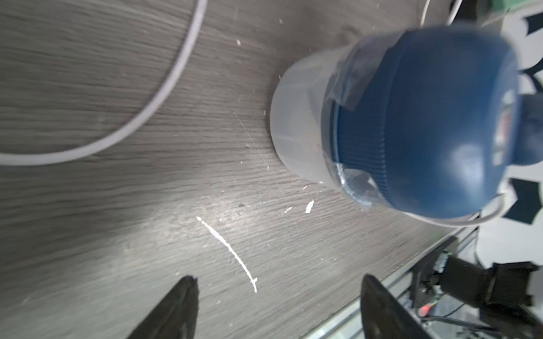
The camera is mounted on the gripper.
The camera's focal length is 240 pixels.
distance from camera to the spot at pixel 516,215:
23.0 in
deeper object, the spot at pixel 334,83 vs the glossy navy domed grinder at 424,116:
the spot at pixel 334,83
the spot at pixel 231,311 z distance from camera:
6.6 in
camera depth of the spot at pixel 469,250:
23.2 in
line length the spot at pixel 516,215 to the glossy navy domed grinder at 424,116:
29.2 in
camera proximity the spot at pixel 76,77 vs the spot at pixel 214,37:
the spot at pixel 76,77
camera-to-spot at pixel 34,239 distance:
3.8 in
